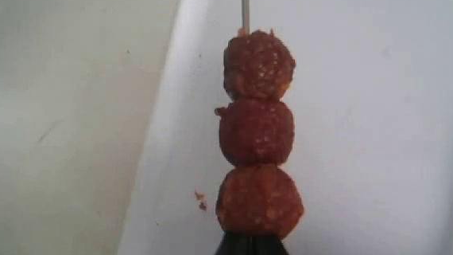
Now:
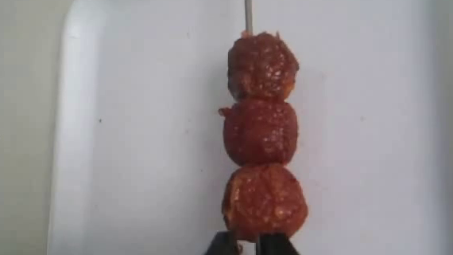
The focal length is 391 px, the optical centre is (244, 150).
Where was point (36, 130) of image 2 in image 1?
[153, 49]
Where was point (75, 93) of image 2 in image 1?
[186, 23]
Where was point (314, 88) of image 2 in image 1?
[377, 57]
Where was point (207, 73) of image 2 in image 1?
[290, 25]
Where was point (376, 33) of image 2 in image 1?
[450, 15]
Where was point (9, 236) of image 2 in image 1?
[122, 130]
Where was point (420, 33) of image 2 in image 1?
out of view
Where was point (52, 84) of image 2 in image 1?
[171, 12]
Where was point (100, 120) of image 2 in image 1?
[200, 51]
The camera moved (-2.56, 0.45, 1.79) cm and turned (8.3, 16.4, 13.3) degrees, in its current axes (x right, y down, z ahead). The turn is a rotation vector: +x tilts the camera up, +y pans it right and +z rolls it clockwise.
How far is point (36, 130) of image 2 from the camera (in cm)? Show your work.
In image 1: (153, 49)
Lens distortion: small
Without the rotation = (153, 49) rotated by (-8.3, -16.4, -13.3) degrees = (10, 138)
Disparity in x = 10 − 36 = -26 px
Pixels from centre = 10 − 244 = -234 px
Depth = (focal length × move right − pixels from centre × move ahead) / disparity = (391 × (-2.56) − (-234) × 1.79) / (-26) = (-1000.96 − (-418.86)) / (-26) = -582.1 / (-26) = 22.4 cm
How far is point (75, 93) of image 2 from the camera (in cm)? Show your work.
In image 1: (186, 23)
Lens distortion: small
Without the rotation = (186, 23) rotated by (-8.3, -16.4, -13.3) degrees = (44, 105)
Disparity in x = 44 − 75 = -31 px
Pixels from centre = 44 − 244 = -200 px
Depth = (focal length × move right − pixels from centre × move ahead) / disparity = (391 × (-2.56) − (-200) × 1.79) / (-31) = (-1000.96 − (-358)) / (-31) = -642.96 / (-31) = 20.7 cm
